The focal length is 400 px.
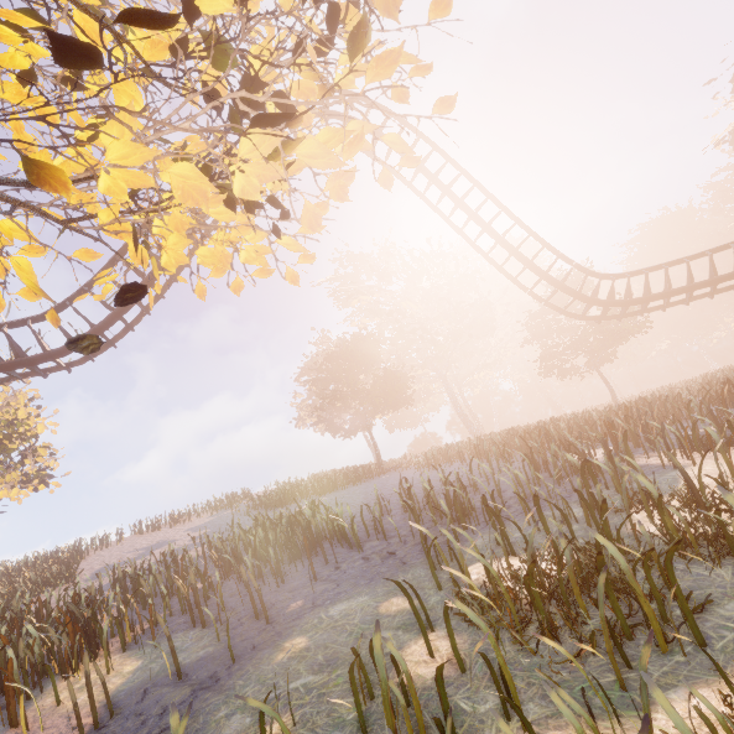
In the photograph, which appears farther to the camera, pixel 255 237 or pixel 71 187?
pixel 255 237

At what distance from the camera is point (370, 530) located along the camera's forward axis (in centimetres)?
1076

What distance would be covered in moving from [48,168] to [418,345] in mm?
42375

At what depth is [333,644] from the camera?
207 inches

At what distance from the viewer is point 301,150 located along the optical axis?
4.58 meters

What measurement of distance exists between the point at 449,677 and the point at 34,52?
827cm

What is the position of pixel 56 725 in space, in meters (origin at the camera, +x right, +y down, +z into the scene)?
(-4.37, 5.05, 5.35)

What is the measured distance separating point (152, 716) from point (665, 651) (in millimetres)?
5822

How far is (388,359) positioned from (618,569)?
120ft

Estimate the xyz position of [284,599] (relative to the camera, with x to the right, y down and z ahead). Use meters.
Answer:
(-1.63, 4.56, 7.58)

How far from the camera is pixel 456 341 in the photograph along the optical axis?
1548 inches

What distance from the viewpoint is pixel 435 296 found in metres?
37.2

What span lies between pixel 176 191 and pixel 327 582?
7221 mm

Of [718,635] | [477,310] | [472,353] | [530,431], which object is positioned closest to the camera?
[718,635]

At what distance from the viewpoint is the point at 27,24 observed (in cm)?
413

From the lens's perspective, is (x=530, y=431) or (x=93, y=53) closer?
(x=93, y=53)

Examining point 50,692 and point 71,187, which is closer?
point 71,187

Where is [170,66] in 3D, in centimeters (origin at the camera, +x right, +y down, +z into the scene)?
(-224, -341, 458)

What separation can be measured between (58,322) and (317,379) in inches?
1086

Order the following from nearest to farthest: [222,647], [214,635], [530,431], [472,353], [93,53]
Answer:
1. [93,53]
2. [222,647]
3. [214,635]
4. [530,431]
5. [472,353]

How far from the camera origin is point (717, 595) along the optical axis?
393cm

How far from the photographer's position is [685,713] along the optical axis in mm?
2782

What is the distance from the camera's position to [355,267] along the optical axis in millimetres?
44414
